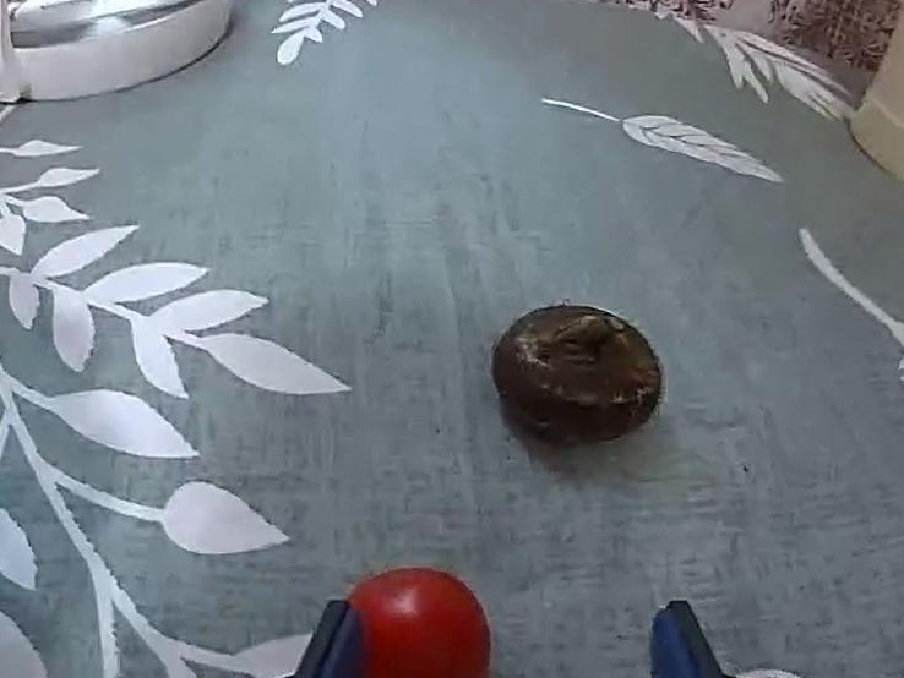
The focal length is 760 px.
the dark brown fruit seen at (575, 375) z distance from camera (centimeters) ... 18.1
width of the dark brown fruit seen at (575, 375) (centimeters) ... 4.2
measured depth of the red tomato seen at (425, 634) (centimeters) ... 12.8
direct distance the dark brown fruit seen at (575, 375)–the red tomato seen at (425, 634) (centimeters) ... 7.8
